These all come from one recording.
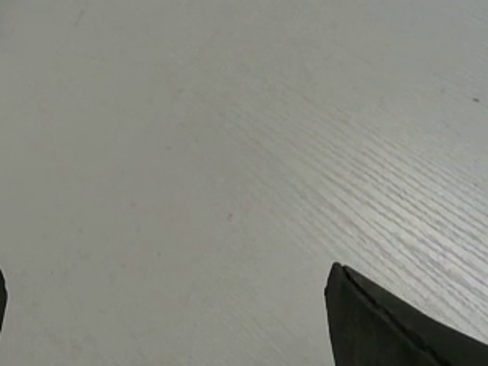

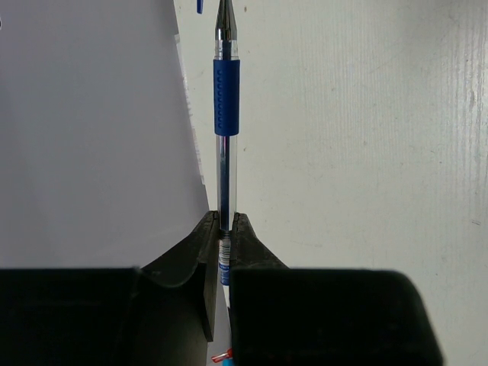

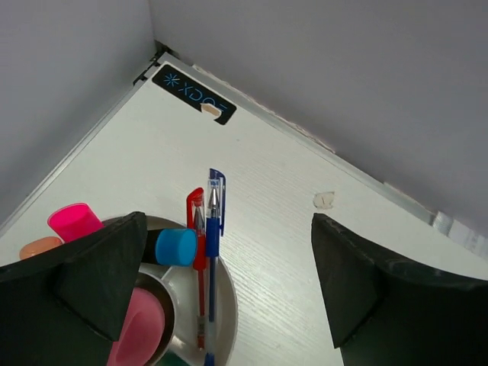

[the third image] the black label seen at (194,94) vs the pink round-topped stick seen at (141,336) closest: The pink round-topped stick.
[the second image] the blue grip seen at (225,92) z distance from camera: 11.5 centimetres.
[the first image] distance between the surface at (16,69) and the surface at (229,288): 25.7 centimetres.
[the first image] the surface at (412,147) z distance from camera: 36.5 centimetres.
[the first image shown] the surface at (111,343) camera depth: 38.6 centimetres.
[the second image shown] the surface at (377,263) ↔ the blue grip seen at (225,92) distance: 31.0 centimetres.
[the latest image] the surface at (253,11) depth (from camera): 29.9 centimetres.
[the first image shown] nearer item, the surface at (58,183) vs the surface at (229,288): The surface at (229,288).
